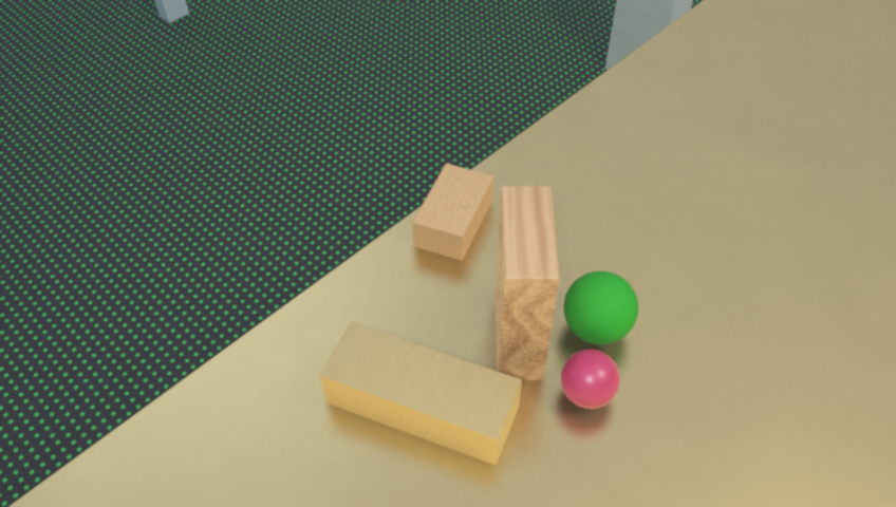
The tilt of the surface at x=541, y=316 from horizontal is 90°.
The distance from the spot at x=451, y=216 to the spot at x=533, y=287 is 0.171 metres.
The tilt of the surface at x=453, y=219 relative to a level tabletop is 0°.
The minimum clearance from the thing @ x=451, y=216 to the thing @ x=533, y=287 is 0.043 metres.
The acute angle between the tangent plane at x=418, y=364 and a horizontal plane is 0°.
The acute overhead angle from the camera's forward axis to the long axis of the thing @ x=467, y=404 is 67°.
